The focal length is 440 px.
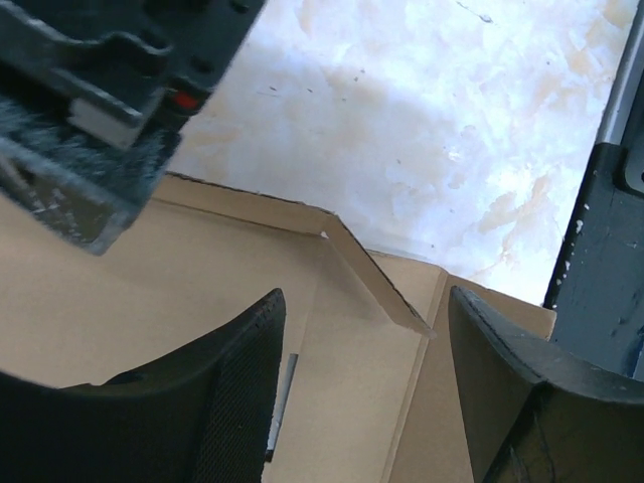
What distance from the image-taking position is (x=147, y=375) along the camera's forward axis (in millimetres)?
80

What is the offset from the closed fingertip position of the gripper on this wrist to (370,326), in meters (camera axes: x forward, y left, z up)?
(0.085, -0.010, -0.027)

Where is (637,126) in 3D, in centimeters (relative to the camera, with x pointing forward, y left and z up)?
(22.8, -18.0, 6.6)

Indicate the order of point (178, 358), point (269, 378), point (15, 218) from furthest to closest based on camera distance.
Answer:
point (15, 218)
point (269, 378)
point (178, 358)

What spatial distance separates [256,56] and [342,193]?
82 mm

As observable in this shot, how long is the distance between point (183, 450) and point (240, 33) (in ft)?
0.24

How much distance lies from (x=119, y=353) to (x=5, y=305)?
5.6 centimetres

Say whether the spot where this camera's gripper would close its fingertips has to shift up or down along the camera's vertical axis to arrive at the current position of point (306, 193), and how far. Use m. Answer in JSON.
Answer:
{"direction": "up", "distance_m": 0.044}

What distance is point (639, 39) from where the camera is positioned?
23.1 cm

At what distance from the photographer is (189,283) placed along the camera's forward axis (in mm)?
227

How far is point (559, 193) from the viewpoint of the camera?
0.24m

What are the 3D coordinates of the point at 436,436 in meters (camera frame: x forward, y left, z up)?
(0.233, -0.063, -0.107)

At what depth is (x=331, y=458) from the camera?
236 millimetres

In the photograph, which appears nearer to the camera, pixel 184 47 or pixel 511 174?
pixel 184 47

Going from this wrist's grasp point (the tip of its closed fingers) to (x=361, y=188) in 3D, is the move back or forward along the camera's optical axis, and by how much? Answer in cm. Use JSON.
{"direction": "forward", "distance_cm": 8.2}

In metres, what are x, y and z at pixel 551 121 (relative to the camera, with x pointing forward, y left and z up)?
(0.234, -0.131, 0.069)

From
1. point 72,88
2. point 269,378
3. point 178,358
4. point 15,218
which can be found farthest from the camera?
point 15,218

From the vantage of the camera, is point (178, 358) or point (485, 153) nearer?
point (178, 358)

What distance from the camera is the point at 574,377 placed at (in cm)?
7.0

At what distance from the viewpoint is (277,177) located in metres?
0.23

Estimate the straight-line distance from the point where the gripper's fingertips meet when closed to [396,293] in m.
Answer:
0.06

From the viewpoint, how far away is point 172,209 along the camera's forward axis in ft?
0.74

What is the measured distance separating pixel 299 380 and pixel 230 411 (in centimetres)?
14.9

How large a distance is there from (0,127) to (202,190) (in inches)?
5.51

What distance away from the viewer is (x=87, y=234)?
134 millimetres

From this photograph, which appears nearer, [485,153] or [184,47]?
[184,47]

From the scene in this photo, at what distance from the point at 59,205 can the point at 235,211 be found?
10.3 centimetres
